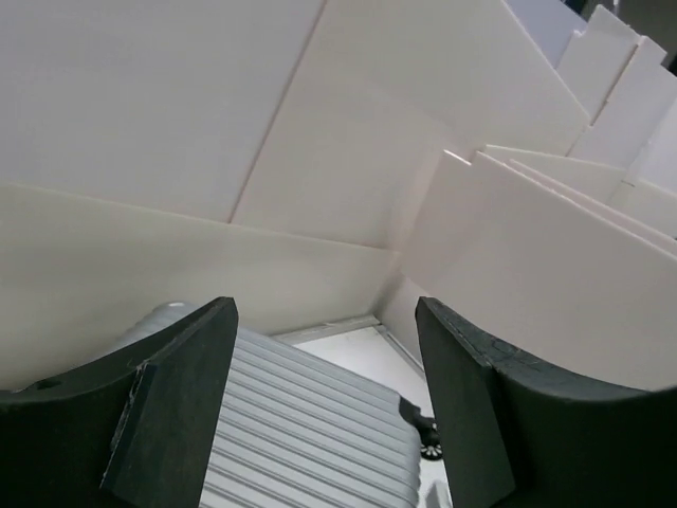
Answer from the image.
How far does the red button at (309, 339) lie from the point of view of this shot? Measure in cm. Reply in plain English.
The camera can't see the red button from here.
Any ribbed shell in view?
Yes.
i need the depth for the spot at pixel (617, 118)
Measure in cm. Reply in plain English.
Approximately 147.3 cm.
